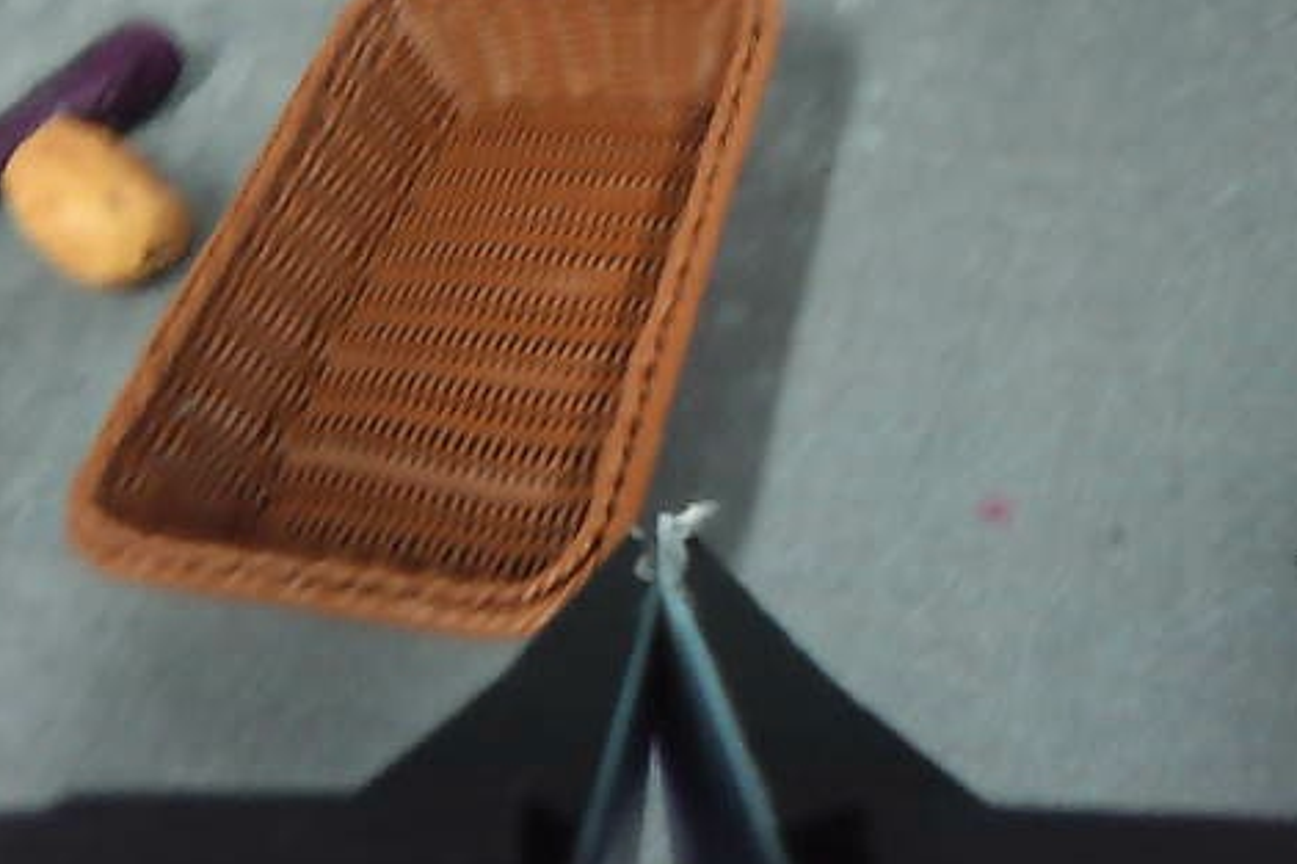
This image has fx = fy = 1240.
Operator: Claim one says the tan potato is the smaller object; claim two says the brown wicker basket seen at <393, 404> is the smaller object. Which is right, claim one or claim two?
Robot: claim one
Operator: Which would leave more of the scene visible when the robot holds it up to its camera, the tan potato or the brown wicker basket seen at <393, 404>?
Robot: the tan potato
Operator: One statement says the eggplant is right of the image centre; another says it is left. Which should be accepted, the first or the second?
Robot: the second
